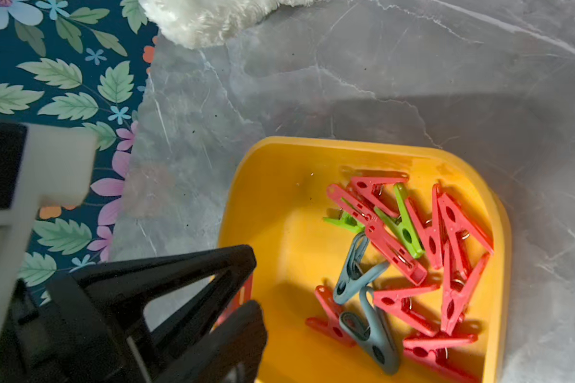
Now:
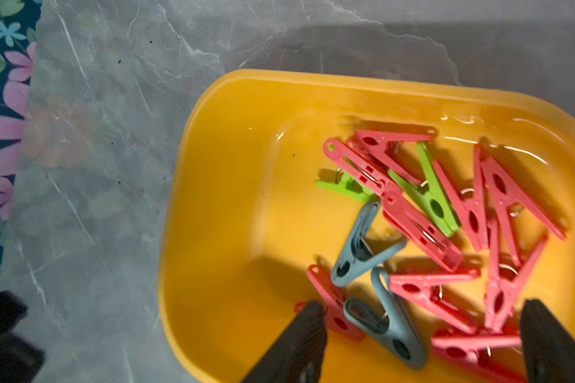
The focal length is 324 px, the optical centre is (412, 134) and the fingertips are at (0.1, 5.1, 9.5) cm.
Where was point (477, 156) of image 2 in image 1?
[435, 194]
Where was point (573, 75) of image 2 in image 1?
[505, 124]
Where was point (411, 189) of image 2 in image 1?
[389, 221]
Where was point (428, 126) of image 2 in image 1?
[402, 172]
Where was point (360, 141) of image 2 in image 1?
[355, 185]
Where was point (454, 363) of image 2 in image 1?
[419, 364]
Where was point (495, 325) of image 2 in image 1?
[448, 328]
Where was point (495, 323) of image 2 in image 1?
[448, 327]
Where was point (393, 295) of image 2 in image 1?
[375, 307]
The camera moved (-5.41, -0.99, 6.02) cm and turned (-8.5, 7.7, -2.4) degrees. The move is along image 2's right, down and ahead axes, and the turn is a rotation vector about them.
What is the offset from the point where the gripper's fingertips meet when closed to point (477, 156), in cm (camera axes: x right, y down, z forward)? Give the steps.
Same point in image 1: (435, 194)
Lens distortion: small
With the camera's turn undone = (435, 194) rotated by (8.5, -7.7, 2.4) degrees = (390, 145)
Shift in x = 390 − 477 = -87 px
Pixels from centre = 390 − 412 = -22 px
Depth = (focal length × move right − pixels from centre × move ahead) ÷ shift = (324 × (-5.41) − (-22) × 6.02) ÷ (-87) = (-1752.84 − (-132.44)) ÷ (-87) = -1620.4 ÷ (-87) = 18.6 cm
Right of the camera = (x − centre x) × depth ÷ focal length = (477 − 412) × 18.6 ÷ 324 = 3.7 cm
Down from the camera = (y − centre y) × depth ÷ focal length = (156 − 134) × 18.6 ÷ 324 = 1.3 cm
Offset = (right, down, depth) − fingertips = (3.7, 1.3, 18.6) − (0.1, 5.1, 9.5) = (3.6, -3.8, 9.1) cm
Is that point where the fingertips would close? no
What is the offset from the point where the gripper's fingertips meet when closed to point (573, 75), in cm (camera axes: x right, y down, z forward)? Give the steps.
Same point in image 1: (505, 124)
Lens distortion: small
With the camera's turn undone = (505, 124) rotated by (8.5, -7.7, 2.4) degrees = (462, 79)
Shift in x = 462 − 573 = -111 px
Pixels from centre = 462 − 412 = 50 px
Depth = (focal length × move right − pixels from centre × move ahead) ÷ shift = (324 × (-5.41) − 50 × 6.02) ÷ (-111) = (-1752.84 − 301) ÷ (-111) = -2053.84 ÷ (-111) = 18.5 cm
Right of the camera ≈ 9.2 cm
Down from the camera ≈ -3.2 cm
Offset = (right, down, depth) − fingertips = (9.2, -3.2, 18.5) − (0.1, 5.1, 9.5) = (9.1, -8.3, 9.0) cm
Is that point where the fingertips would close? no
